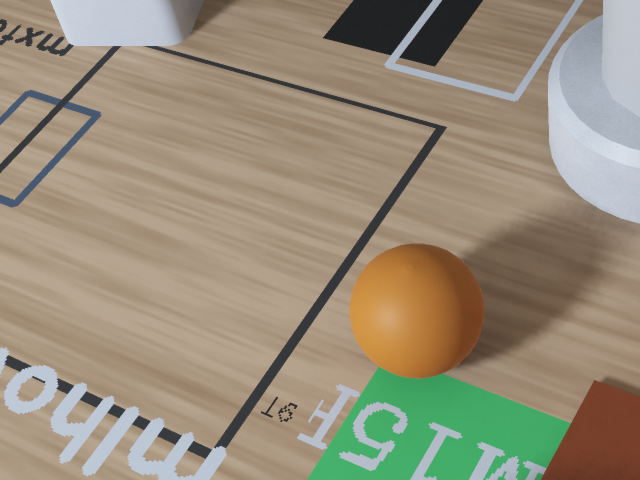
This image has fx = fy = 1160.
closer one (the ball @ (416, 310), the point at (106, 349)) ... The ball @ (416, 310).
closer one (the point at (91, 19), the point at (331, 222)) ... The point at (331, 222).
closer one (the point at (529, 42), the point at (383, 256)) ... The point at (383, 256).
the point at (297, 111) camera distance ... 19 inches.
depth reading for the point at (552, 83) ... 16 inches.
